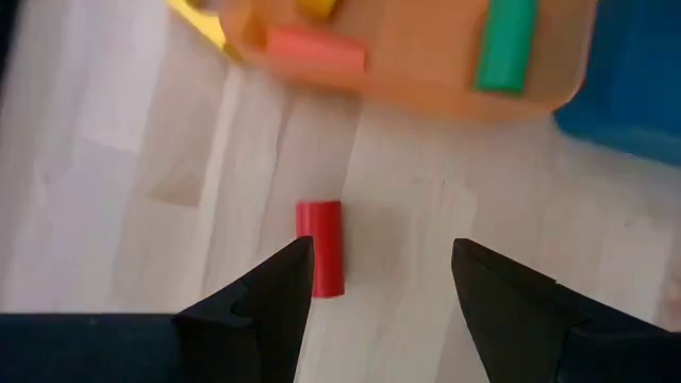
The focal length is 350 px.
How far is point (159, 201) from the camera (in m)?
0.237
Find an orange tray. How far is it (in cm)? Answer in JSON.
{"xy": [419, 36], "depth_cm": 23.6}
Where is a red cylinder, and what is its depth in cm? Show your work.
Pixel: (317, 214)
Edges: (318, 202), (321, 297)
Size in the image = √((321 − 318)² + (297 − 202)²) = 95 px
Physical size ≈ 6.1 cm
Depth = focal length × physical size ÷ size in the image = 350 × 6.1 ÷ 95 = 22.5 cm
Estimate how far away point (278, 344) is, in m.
0.072
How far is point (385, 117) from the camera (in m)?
0.237
